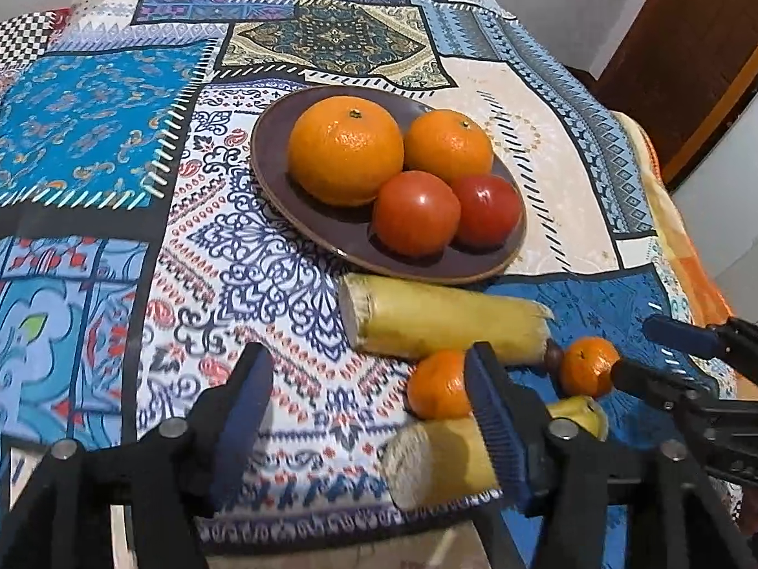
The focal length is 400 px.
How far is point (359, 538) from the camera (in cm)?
12.2
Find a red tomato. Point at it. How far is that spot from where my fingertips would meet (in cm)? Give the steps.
Where the fingertips would meet: pixel (370, 352), depth ≈ 13.1 cm
Red tomato: pixel (493, 209), depth ≈ 22.2 cm
Ahead = object depth − fingertip depth = 22.2 − 13.1 = 9.1 cm
Right of the fingertips ≈ 7.1 cm
Down from the fingertips ≈ -5.8 cm
Straight-line distance = √(ahead² + right² + down²) = √(9.1² + 7.1² + (-5.8)²) = 12.9 cm
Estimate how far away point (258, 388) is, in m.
0.105
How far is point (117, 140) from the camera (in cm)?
22.5
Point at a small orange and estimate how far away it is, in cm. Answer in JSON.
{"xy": [435, 390], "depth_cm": 15.9}
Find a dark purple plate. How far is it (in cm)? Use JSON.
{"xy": [338, 230], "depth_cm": 22.1}
